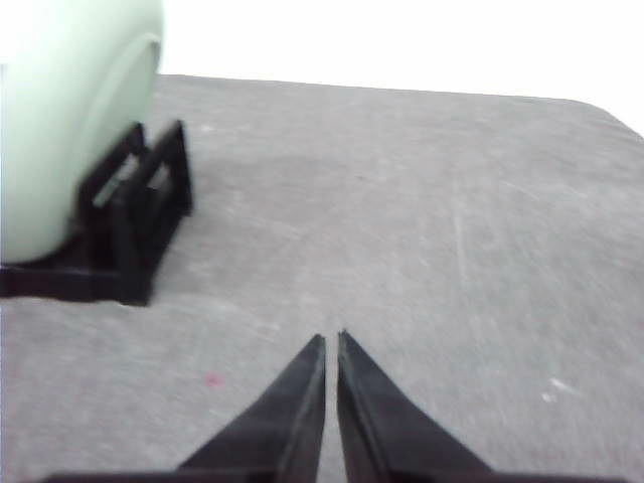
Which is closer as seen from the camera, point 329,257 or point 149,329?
point 149,329

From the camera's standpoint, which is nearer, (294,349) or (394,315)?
(294,349)

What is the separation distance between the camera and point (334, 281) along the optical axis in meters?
0.319

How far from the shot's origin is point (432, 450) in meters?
0.072

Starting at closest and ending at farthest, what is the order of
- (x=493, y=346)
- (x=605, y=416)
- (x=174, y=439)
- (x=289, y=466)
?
(x=289, y=466) → (x=174, y=439) → (x=605, y=416) → (x=493, y=346)

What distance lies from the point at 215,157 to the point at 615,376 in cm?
38.2

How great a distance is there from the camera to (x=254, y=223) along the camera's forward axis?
371mm

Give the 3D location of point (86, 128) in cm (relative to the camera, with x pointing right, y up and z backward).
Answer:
(-12.0, 5.5, -22.4)

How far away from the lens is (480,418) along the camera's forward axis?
0.779 feet

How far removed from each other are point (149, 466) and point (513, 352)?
20.7cm

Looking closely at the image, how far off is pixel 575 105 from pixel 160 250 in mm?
643

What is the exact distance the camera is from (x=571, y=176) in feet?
1.575

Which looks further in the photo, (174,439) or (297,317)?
(297,317)

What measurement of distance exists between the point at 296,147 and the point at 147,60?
0.749 feet

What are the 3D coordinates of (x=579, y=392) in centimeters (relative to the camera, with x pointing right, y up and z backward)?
(13.8, -8.5, -25.5)

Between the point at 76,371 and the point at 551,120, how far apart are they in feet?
2.041

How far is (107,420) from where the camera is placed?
0.222 meters

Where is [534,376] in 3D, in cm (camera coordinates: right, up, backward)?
(11.7, -7.8, -26.2)

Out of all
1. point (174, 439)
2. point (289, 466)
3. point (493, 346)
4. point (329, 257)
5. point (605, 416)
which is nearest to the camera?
point (289, 466)

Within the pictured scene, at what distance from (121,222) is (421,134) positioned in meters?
0.392

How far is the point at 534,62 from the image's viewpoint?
667mm

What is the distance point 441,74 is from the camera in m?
0.679

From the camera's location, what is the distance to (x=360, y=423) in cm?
8.2
